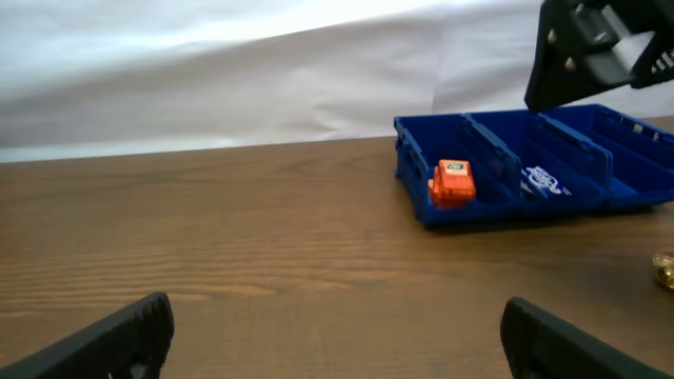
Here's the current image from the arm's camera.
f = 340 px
The forward offset of the blue-and-white candy at 543,181 from the gripper's fingertips along the tool axis is 32.7 cm.
Seen from the wrist camera, the orange candy at 454,181 is offset from the fingertips by 12.6 cm right.
The TCP must translate sideways to align with the blue-and-white candy at 543,181, by 24.5 cm right.
Moving straight along its axis, the tool tip reaches the level of the orange candy at 454,181 after 29.7 cm.
